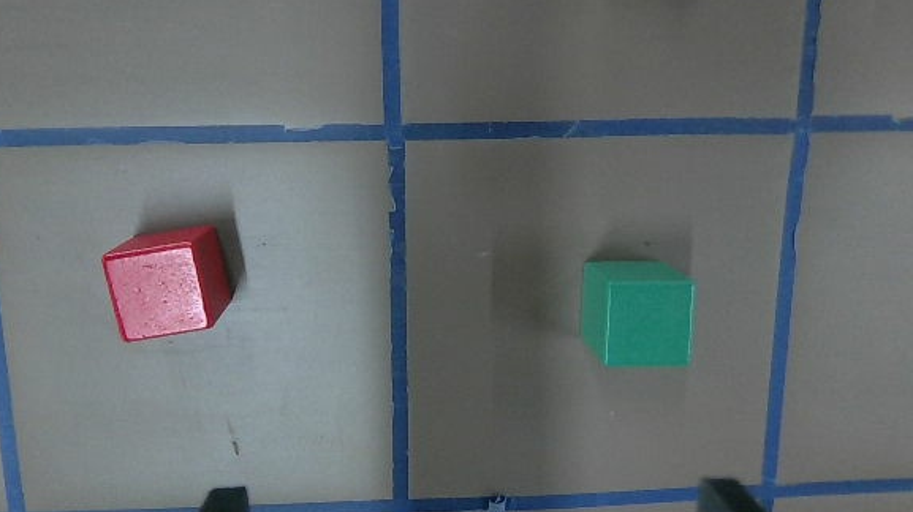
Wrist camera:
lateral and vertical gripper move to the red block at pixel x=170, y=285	0.140 metres left, 0.007 metres up
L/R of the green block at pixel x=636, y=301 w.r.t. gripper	Right
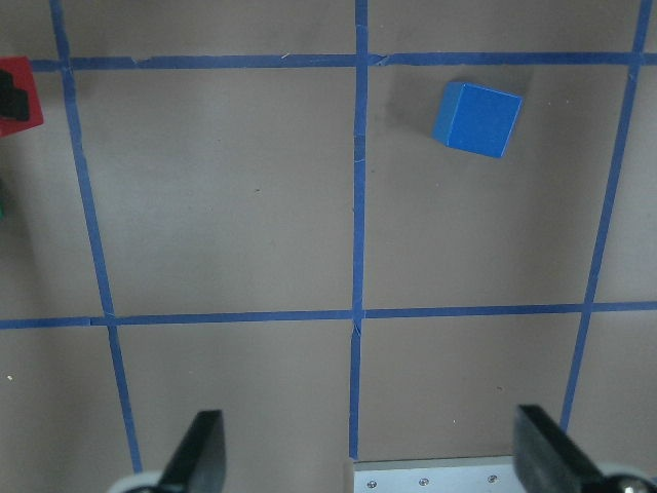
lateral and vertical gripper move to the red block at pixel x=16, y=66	0.238 metres left, 0.166 metres up
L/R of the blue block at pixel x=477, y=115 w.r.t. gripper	Right
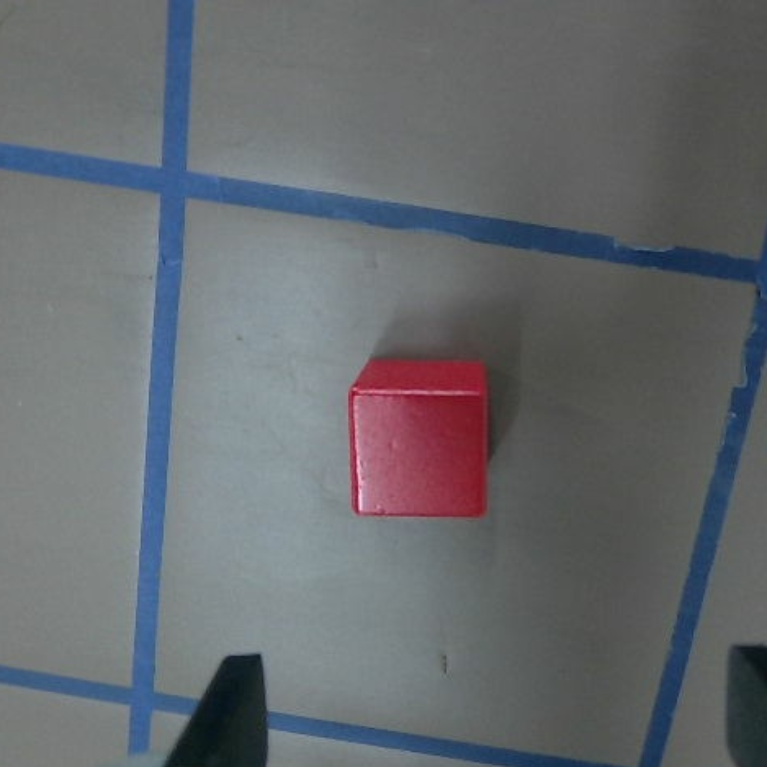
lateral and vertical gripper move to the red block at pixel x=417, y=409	0.018 metres left, 0.040 metres up
